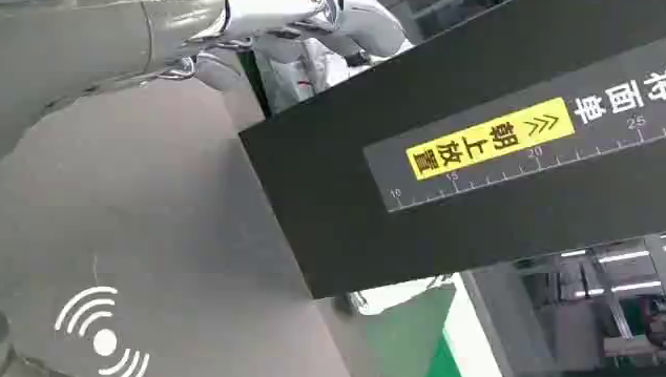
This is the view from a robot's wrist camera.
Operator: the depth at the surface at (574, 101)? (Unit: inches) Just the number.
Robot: 9.5
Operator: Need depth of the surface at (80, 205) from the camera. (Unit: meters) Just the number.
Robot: 0.217
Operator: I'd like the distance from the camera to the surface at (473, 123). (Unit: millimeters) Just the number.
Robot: 266
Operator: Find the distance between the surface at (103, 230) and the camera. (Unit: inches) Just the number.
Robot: 8.8
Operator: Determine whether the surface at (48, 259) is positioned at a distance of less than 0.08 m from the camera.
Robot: No.
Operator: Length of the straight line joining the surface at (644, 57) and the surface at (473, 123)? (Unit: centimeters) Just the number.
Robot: 8.4
